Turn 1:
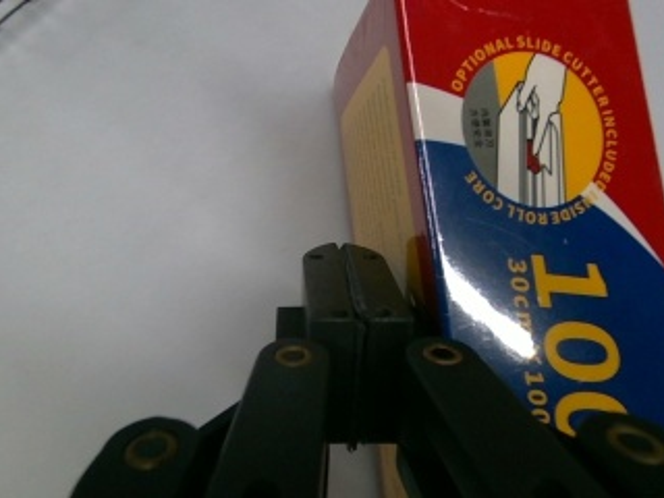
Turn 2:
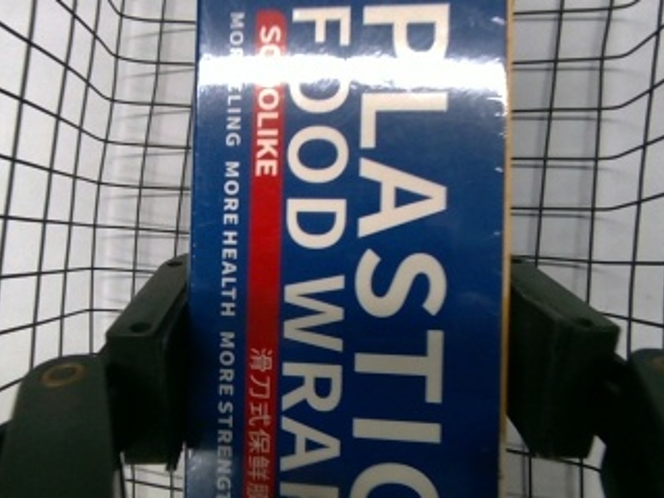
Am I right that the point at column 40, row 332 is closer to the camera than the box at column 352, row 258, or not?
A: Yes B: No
B: No

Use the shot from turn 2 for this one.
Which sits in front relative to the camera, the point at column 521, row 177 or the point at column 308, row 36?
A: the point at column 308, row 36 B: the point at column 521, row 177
A: the point at column 308, row 36

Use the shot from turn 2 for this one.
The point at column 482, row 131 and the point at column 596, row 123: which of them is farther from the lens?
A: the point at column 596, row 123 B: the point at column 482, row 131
A: the point at column 596, row 123

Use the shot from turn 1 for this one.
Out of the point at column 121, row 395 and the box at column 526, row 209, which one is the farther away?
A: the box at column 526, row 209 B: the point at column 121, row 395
B: the point at column 121, row 395

